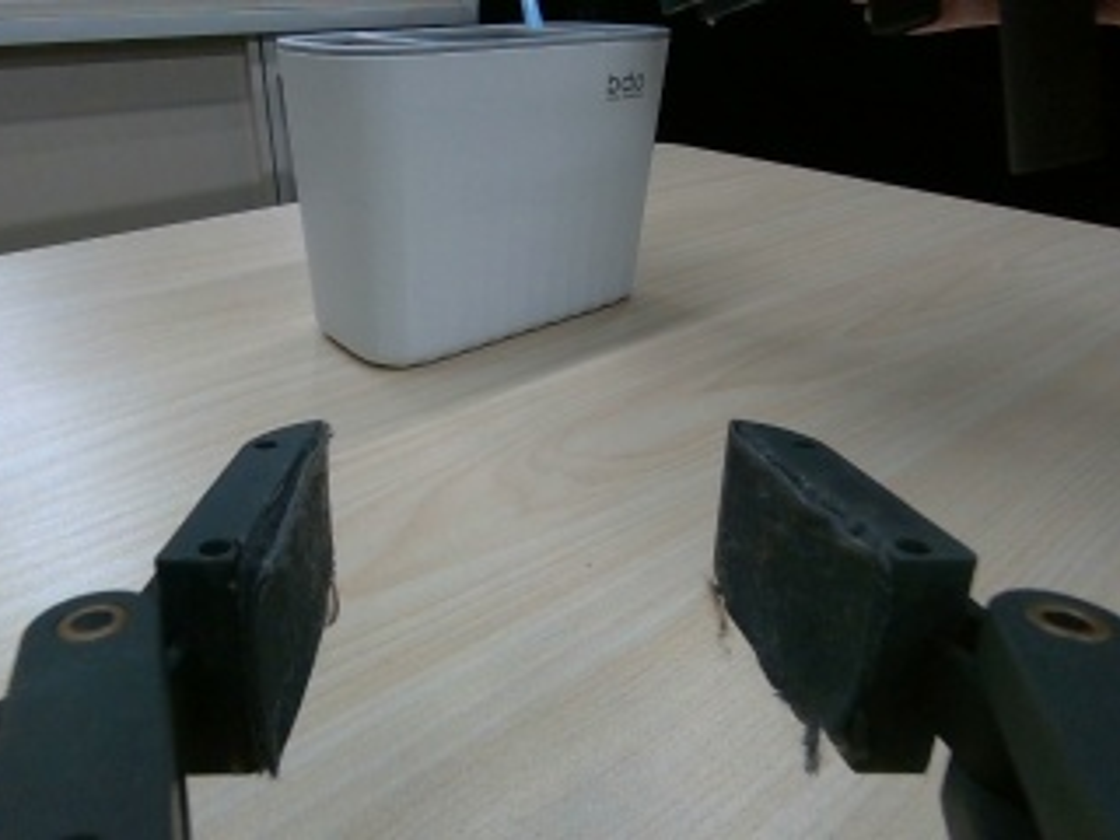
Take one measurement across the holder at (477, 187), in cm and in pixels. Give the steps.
Physical size ~ 14.5 cm
Opposite edges: (297, 209), (651, 156)
Size in pixels = sqrt((651 - 297)**2 + (209 - 156)**2) = 358 px
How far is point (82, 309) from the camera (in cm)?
34.7
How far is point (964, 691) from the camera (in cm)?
6.4
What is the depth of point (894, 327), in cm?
33.0
